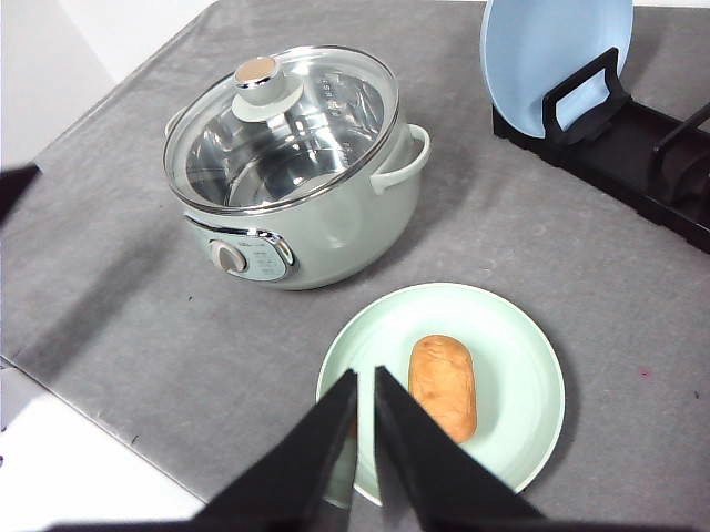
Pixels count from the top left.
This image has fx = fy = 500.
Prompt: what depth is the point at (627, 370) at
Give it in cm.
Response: 40.5 cm

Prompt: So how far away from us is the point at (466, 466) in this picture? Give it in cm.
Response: 8.0 cm

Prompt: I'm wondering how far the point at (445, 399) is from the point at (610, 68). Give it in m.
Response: 0.406 m

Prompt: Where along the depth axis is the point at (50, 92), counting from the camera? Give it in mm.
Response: 1418 mm

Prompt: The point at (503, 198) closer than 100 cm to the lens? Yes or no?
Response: Yes

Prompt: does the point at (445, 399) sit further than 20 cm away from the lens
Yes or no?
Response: Yes

